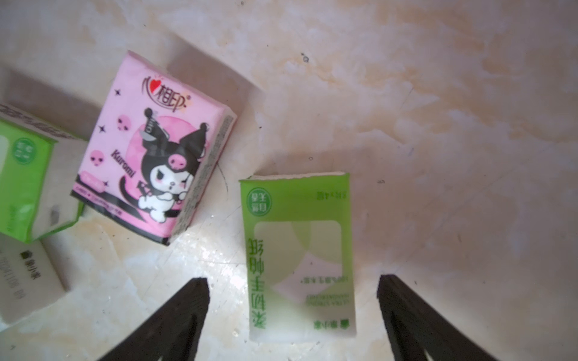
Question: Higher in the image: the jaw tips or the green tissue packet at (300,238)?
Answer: The green tissue packet at (300,238)

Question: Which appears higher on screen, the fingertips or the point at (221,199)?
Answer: The point at (221,199)

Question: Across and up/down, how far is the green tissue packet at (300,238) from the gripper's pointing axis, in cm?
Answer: right 0.4 and up 2.5

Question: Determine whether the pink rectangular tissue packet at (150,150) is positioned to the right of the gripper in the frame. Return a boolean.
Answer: False

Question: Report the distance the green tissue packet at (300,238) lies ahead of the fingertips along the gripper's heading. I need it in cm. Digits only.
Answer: 0.7

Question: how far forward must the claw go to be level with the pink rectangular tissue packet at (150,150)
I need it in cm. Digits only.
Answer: 2.6

